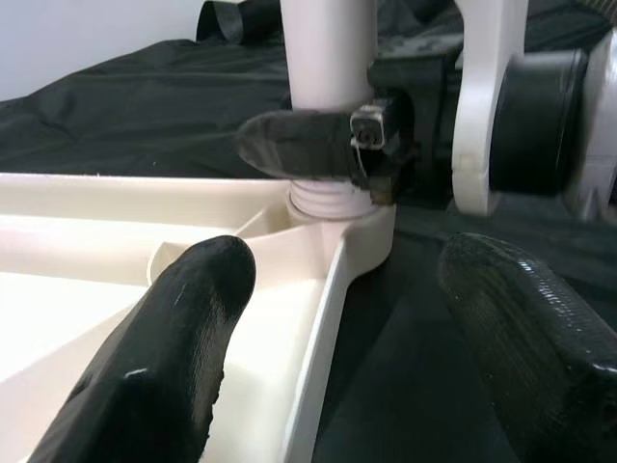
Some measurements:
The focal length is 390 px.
Q1. Please report the distance between the lens and pixel (301, 321). Measure in mm. Leave out the unit.
A1. 180

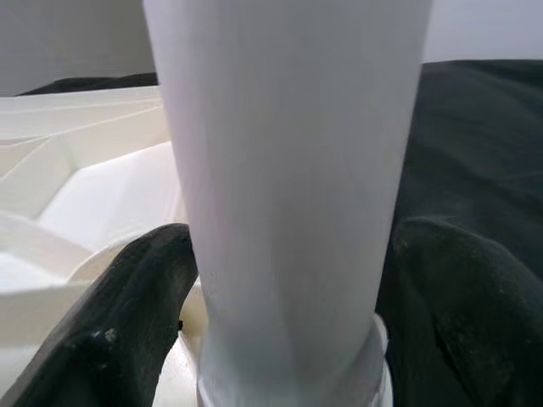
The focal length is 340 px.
Q2. Please report the distance between the lens and pixel (338, 290). Measure in mm. Leave out the unit.
A2. 64

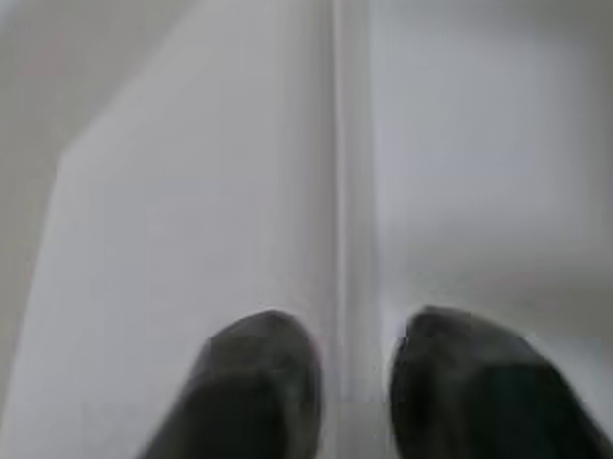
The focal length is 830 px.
Q3. Please report the distance between the lens and pixel (175, 72). Measure in mm. Leave out the unit.
A3. 166

